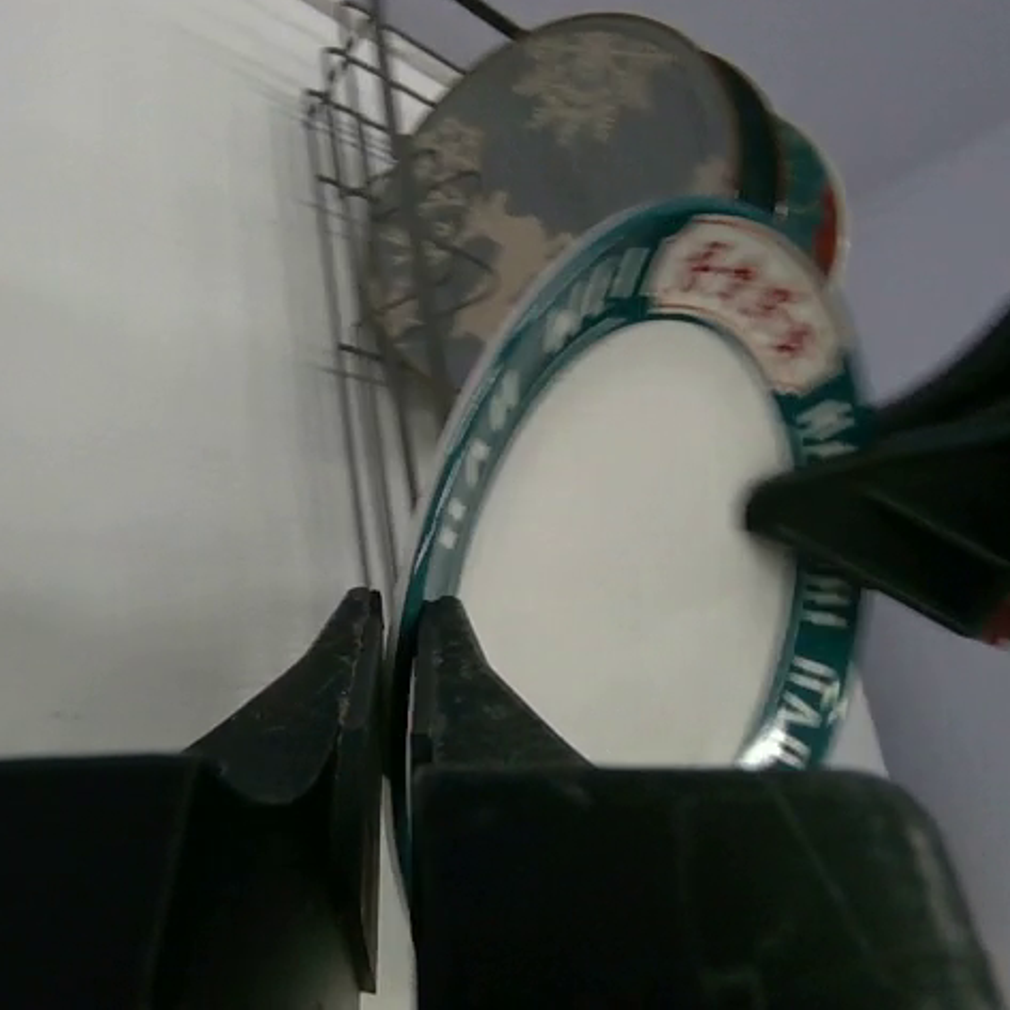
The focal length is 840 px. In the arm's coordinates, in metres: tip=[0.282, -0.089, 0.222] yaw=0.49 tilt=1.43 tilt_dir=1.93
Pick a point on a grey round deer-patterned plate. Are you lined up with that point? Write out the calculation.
Grey round deer-patterned plate: pixel (594, 118)
Going straight down, the gripper lands at: (408, 600)
Offset right in the image ≈ 0.158 m
Offset up in the image ≈ 0.322 m
Image right, in the arm's axes = (cos(yaw), sin(yaw)) = (cos(0.49), sin(0.49)) = (0.882, 0.471)
Image up, in the arm's axes = (-sin(yaw), cos(yaw)) = (-0.471, 0.882)
Move = offset right * image right + offset up * image up = 0.158 * (0.882, 0.471) + 0.322 * (-0.471, 0.882) = (-0.012, 0.358) m
Target = tip + move = (0.282, -0.089) + (-0.012, 0.358) = (0.270, 0.269) m
Distance to move = sqrt((-0.012)^2 + 0.358^2) = 0.358 m
Lined up (within 0.02 m)? 0.358 >= 0.02, so no
